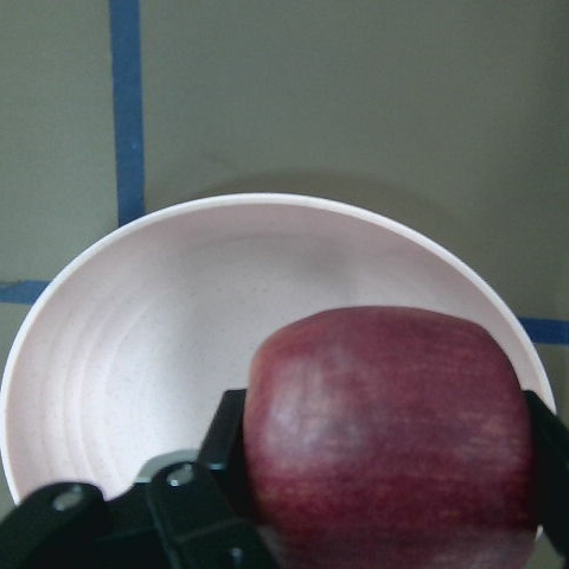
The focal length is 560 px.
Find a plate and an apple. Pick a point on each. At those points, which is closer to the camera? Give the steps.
Plate: at (130, 346), depth ≈ 20.9 cm
Apple: at (391, 459), depth ≈ 11.5 cm
Depths: 11.5 < 20.9
Closer to the camera: apple
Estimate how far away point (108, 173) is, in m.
0.197
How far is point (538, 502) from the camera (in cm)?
12.8
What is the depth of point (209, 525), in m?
0.088
